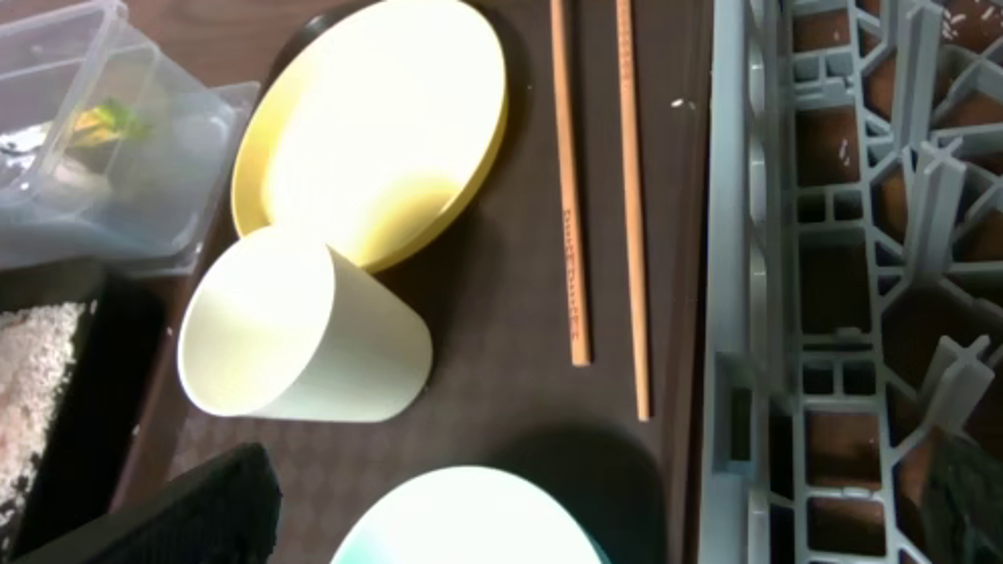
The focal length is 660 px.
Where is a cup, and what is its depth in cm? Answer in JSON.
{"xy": [316, 372], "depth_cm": 23.7}
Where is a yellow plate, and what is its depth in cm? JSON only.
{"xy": [375, 132], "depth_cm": 38.9}
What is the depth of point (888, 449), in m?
0.216
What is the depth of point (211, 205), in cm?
41.7
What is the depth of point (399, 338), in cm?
27.7
